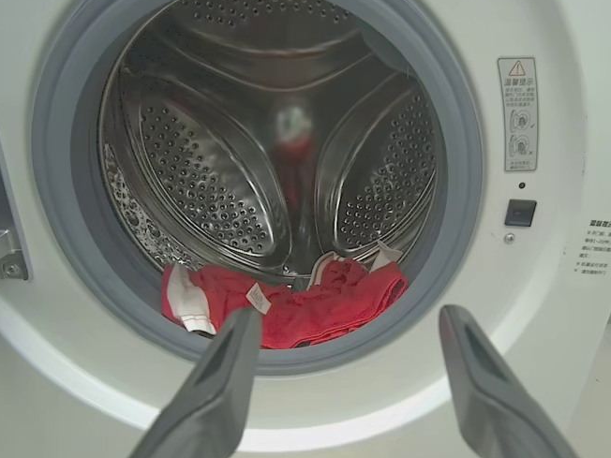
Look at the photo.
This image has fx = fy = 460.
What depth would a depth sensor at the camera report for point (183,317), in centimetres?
39.8

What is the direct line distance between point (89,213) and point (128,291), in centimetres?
7.0

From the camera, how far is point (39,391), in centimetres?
39.0

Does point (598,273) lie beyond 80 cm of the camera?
No.

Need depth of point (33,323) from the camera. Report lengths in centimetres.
39.8

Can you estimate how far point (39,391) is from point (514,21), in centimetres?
45.8

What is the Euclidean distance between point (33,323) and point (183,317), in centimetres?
12.7

